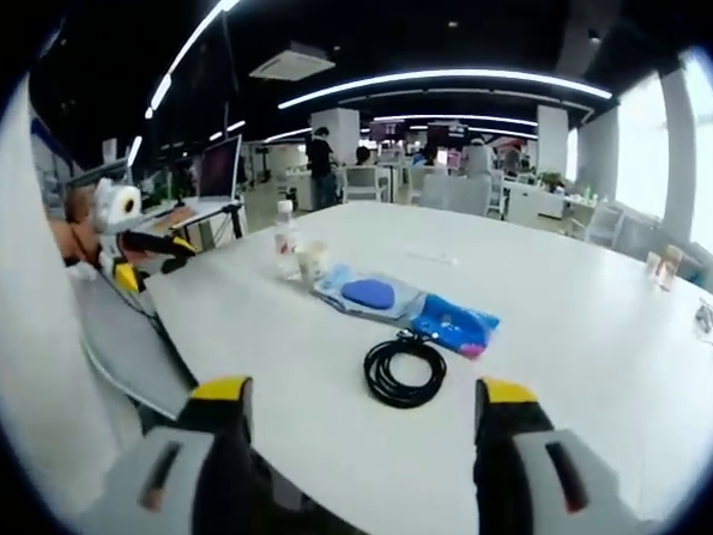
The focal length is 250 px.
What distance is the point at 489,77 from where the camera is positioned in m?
3.112

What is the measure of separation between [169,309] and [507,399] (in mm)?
629

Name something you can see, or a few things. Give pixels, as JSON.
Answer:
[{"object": "white table", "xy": [587, 340]}]

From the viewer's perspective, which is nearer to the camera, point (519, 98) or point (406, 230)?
point (406, 230)

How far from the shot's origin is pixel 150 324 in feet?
1.355

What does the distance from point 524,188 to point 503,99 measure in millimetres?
3389

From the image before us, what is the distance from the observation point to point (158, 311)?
44.9 centimetres

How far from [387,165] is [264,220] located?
2307mm

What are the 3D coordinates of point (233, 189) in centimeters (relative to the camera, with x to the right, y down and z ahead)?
(-43.2, -27.4, 77.6)

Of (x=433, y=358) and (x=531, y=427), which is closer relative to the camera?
(x=531, y=427)

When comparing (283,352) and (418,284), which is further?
(418,284)

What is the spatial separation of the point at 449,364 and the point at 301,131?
264.38 inches

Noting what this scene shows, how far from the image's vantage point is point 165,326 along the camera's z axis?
0.403 m

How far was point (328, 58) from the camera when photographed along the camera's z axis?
262.9 cm

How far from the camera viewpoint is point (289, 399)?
27.9cm

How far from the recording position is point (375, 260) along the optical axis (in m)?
0.656

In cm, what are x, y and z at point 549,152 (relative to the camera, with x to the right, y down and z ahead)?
(400.7, -243.0, 367.9)

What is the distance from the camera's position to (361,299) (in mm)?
467
